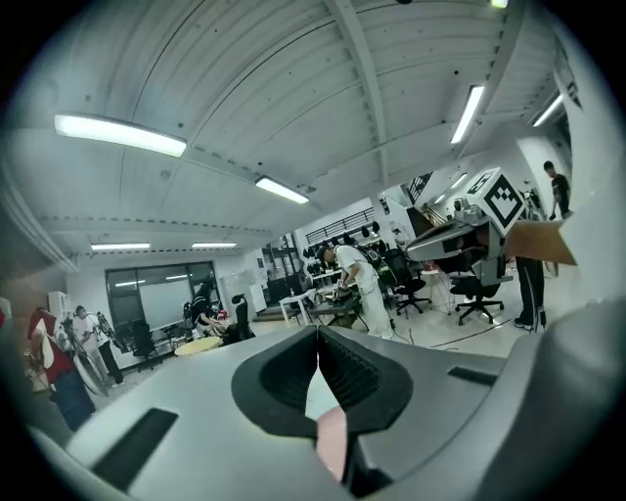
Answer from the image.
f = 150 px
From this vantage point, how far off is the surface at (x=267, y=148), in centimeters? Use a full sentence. Along the camera's viewing axis, the surface at (x=267, y=148) is 166.1 cm out.
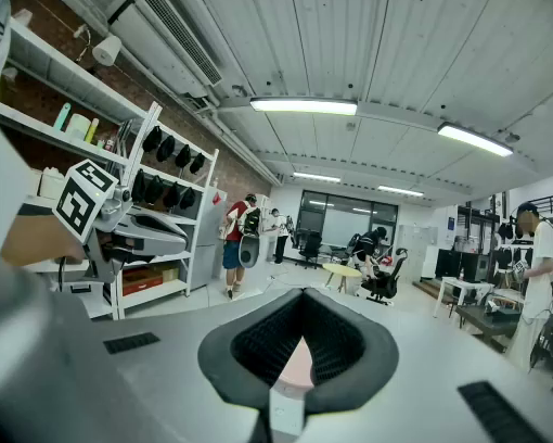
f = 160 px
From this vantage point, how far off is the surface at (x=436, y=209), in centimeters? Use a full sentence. Along the camera's viewing axis, the surface at (x=436, y=209) is 386.4 cm out.
